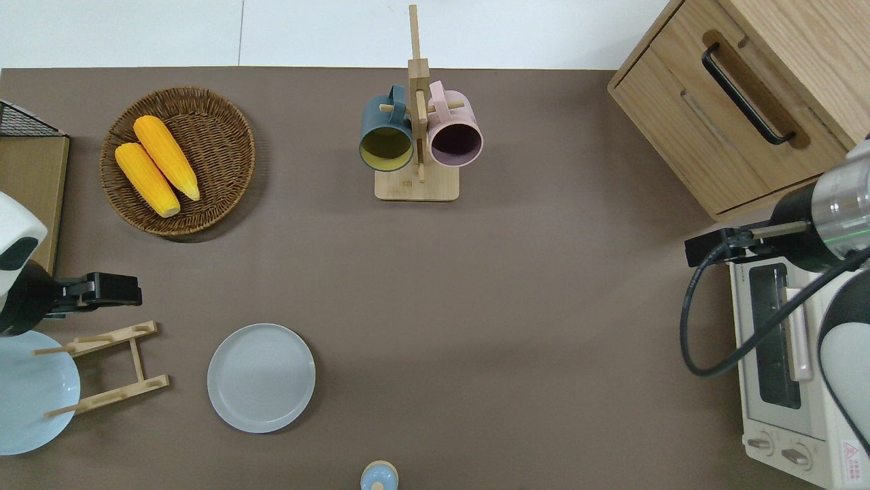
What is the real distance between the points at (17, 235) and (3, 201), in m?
0.033
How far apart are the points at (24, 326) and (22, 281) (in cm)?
4.5
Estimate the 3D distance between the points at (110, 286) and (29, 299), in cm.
7.0
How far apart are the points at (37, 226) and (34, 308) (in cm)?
9.0
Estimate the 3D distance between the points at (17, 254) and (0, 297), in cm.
3.7
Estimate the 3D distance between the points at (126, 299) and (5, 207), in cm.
14.5
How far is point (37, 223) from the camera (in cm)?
38.0
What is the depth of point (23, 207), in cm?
38.5
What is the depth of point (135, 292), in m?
0.505
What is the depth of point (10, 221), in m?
0.372
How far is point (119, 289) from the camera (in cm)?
48.2
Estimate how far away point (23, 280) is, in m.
0.410
